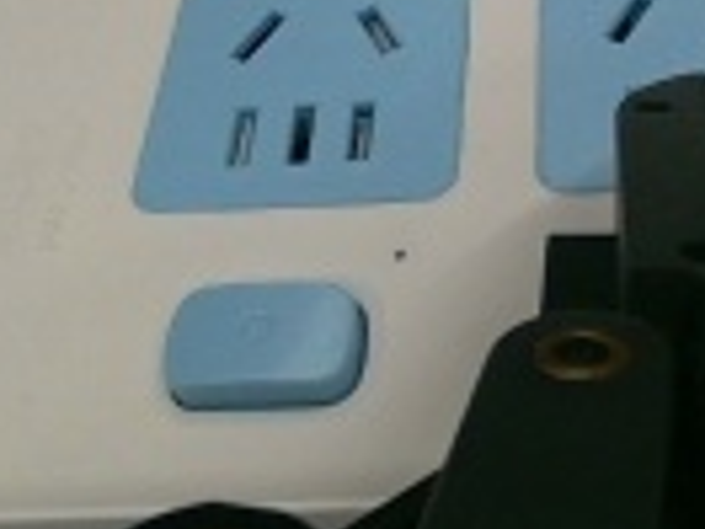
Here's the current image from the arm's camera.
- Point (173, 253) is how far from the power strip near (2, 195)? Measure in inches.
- around 0.9 in
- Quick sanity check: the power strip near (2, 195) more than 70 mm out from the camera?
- yes
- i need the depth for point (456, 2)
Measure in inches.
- around 5.2 in
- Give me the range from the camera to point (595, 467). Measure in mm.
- around 64 mm
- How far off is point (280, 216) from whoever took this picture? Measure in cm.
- around 12.3 cm
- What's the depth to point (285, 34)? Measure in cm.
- around 13.6 cm
